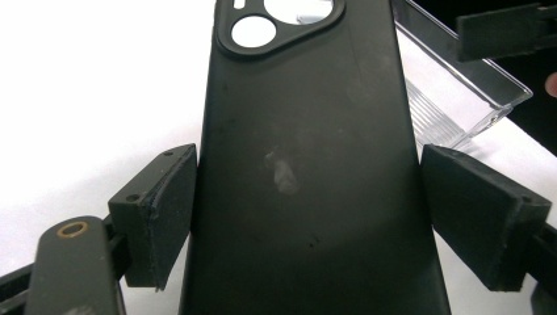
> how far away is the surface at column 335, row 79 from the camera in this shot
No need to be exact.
Depth: 0.10 m.
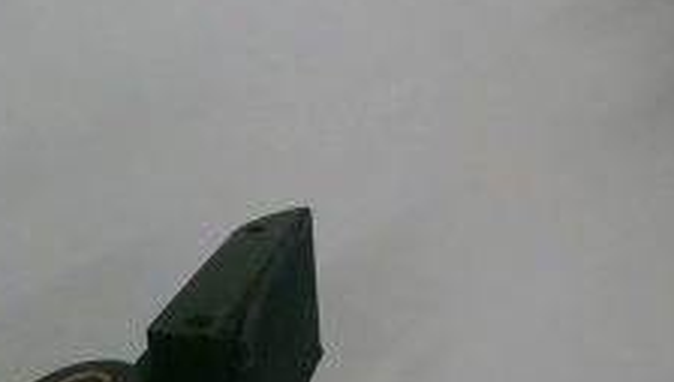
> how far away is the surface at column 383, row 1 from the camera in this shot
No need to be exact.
Depth: 0.26 m.
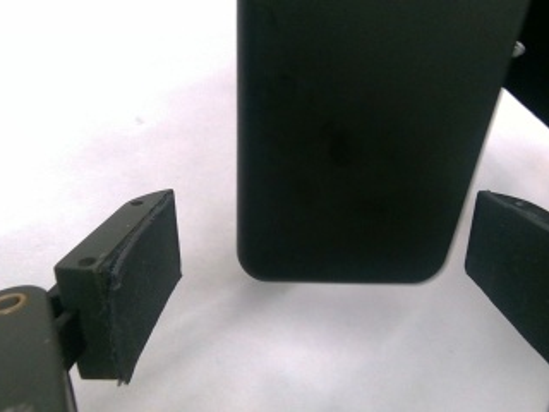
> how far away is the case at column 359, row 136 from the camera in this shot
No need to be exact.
Depth: 0.11 m.
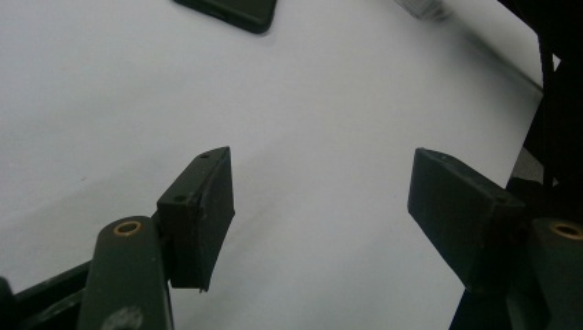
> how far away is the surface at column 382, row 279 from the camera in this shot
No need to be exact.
Depth: 0.17 m.
